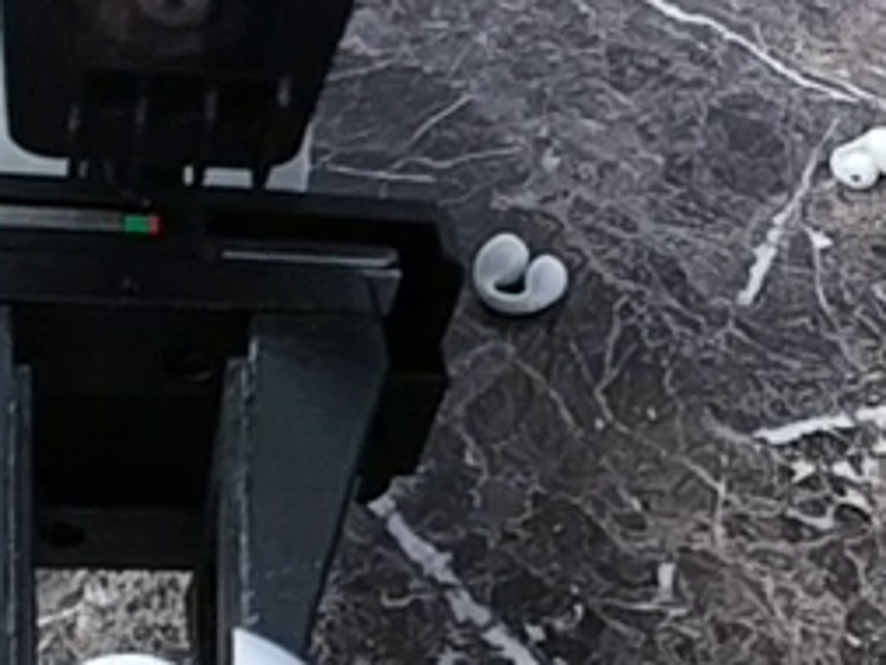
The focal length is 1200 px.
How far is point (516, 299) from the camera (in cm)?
34.8
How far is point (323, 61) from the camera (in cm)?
11.9
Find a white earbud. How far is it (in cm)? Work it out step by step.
Location: (520, 285)
Endpoints: (478, 259), (559, 302)
Apparent size = √((559 − 478)² + (302 − 259)²) = 92 px
True size ≈ 2.7 cm
Depth = focal length × true size ÷ apparent size = 1200 × 2.7 ÷ 92 = 35.2 cm
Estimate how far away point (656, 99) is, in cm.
43.9
